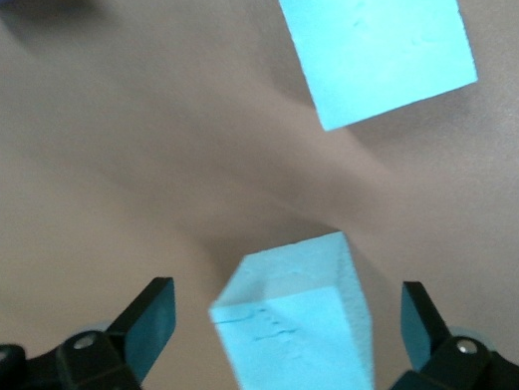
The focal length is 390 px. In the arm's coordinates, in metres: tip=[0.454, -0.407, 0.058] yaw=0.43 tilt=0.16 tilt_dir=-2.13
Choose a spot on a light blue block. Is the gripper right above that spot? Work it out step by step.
Light blue block: pixel (295, 320)
Going straight down, the gripper lands at: (293, 286)
Error right in the picture ≈ 0.000 m
Error up in the picture ≈ -0.013 m
Picture right, in the arm's axes = (cos(yaw), sin(yaw)) = (cos(0.43), sin(0.43)) = (0.909, 0.417)
Picture up, in the arm's axes = (-sin(yaw), cos(yaw)) = (-0.417, 0.909)
Move = error right × picture right + error up × picture up = 0.000 × (0.909, 0.417) + (-0.013) × (-0.417, 0.909) = (0.005, -0.012) m
New position = tip + move = (0.454, -0.407) + (0.005, -0.012) = (0.459, -0.419) m
Distance to move = √(0.005² + (-0.012)²) = 0.013 m
Lined up (within 0.02 m)? 0.013 < 0.02, so yes
